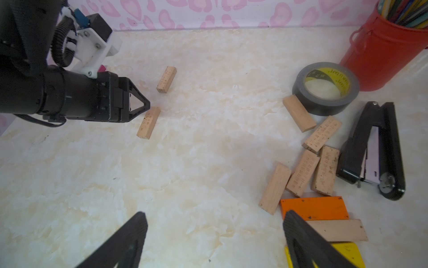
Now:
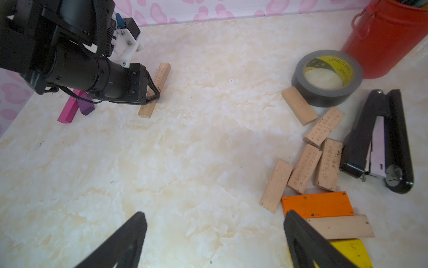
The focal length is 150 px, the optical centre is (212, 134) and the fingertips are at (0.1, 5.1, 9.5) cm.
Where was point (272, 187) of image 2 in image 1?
[271, 189]
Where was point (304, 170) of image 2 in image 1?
[302, 174]
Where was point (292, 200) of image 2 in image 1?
[290, 202]
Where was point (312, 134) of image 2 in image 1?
[311, 141]
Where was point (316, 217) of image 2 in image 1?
[313, 220]
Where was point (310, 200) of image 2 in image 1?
[307, 204]
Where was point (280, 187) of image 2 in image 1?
[279, 190]
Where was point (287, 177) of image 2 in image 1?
[285, 180]
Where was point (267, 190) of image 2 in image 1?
[266, 192]
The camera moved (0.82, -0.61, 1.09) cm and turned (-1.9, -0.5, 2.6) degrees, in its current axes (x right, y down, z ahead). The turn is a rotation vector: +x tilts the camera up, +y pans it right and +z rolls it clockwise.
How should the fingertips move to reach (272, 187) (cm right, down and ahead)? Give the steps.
In image 1: (271, 189)
Lens distortion: small
With the camera's turn undone = (271, 189) rotated by (1.9, 0.5, -2.6) degrees = (274, 181)
Parallax in y = 181 - 187 = -6 px, too small to triangulate
Depth by eye ≈ 23.9 cm
Right of the camera ≈ 9.5 cm
Down from the camera ≈ 7.9 cm
Offset = (right, down, depth) - fingertips = (9.5, 7.9, 23.9) - (0.1, 5.1, 9.5) = (9.4, 2.8, 14.4) cm
Between the fingers? no
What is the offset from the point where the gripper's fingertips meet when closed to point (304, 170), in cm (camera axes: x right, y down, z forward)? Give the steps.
In image 1: (302, 174)
Lens distortion: small
With the camera's turn undone = (302, 174) rotated by (1.9, 0.5, -2.6) degrees = (305, 165)
Parallax in y = 165 - 170 = -5 px, too small to triangulate
Depth by eye ≈ 24.0 cm
Right of the camera ≈ 14.8 cm
Down from the camera ≈ 5.4 cm
Offset = (right, down, depth) - fingertips = (14.8, 5.4, 24.0) - (0.1, 5.1, 9.5) = (14.7, 0.3, 14.5) cm
Between the fingers? no
